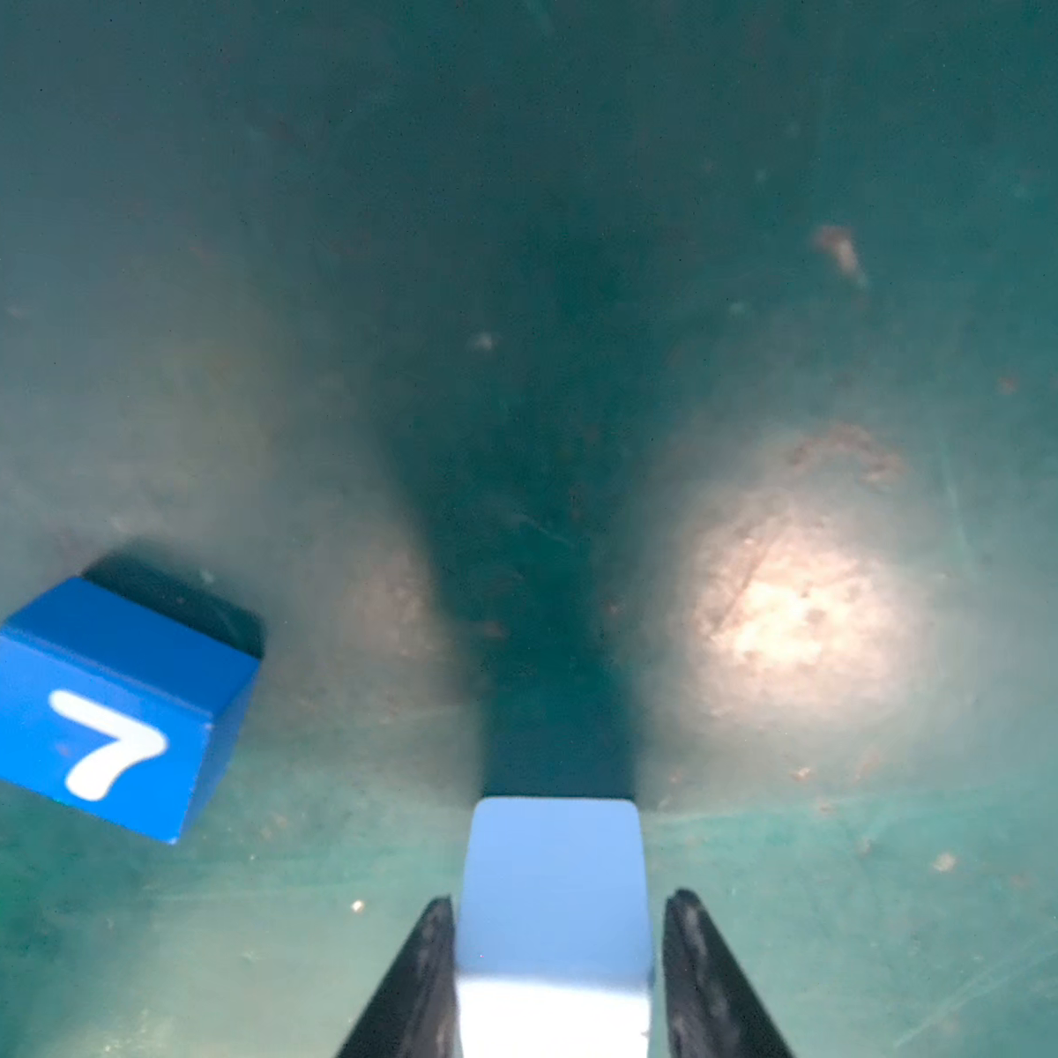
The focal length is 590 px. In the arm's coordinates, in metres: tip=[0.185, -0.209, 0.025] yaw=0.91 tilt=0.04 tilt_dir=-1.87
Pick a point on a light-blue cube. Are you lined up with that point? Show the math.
Light-blue cube: at (552, 880)
Where the gripper would land: (551, 928)
Offset right in the image ≈ 0.000 m
Offset up in the image ≈ 0.006 m
Image right, in the arm's axes = (cos(yaw), sin(yaw)) = (cos(0.91), sin(0.91)) = (0.614, 0.790)
Image up, in the arm's axes = (-sin(yaw), cos(yaw)) = (-0.790, 0.614)
Move = offset right × image right + offset up × image up = 0.000 × (0.614, 0.790) + 0.006 × (-0.790, 0.614) = (-0.005, 0.004) m
New position = tip + move = (0.185, -0.209) + (-0.005, 0.004) = (0.180, -0.205) m
Length of the move = √((-0.005)² + 0.004²) = 0.006 m
Lined up (within 0.02 m)? 0.006 < 0.02, so yes
